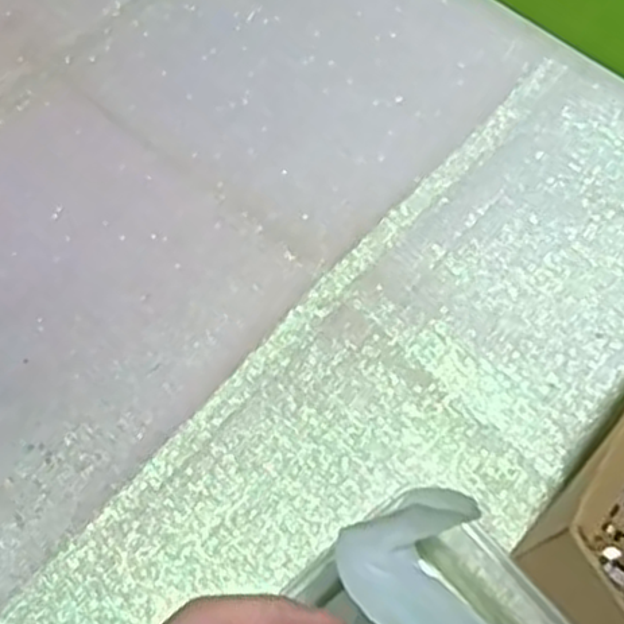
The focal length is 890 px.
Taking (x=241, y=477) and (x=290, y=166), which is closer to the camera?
(x=241, y=477)

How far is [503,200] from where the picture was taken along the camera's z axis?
624mm

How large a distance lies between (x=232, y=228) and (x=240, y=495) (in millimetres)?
173

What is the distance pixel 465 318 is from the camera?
588 mm

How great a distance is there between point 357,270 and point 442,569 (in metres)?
0.180

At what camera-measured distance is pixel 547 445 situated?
1.828ft

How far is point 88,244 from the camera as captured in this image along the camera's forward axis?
58.6cm

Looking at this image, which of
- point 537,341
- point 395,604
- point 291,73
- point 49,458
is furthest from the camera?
point 291,73

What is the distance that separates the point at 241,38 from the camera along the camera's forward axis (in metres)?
0.660

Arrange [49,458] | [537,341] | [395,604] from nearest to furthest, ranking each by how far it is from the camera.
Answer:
[395,604] → [49,458] → [537,341]

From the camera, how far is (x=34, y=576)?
1.662ft

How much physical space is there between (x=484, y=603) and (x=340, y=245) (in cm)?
22.1

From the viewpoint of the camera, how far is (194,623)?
0.354 m

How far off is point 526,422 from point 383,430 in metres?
0.082

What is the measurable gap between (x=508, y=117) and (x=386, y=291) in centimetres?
16.5

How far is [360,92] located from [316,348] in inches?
7.96

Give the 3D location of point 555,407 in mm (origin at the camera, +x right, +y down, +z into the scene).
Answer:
(139, 52, 568)

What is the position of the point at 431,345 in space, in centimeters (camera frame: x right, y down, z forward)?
(7.1, 1.8, 57.8)

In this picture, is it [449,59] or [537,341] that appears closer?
[537,341]

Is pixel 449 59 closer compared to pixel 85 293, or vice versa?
pixel 85 293

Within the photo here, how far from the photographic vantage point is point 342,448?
21.71 inches

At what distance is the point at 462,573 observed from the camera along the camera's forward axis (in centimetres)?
52.5

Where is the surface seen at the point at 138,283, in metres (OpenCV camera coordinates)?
(-0.114, -0.019, 0.579)
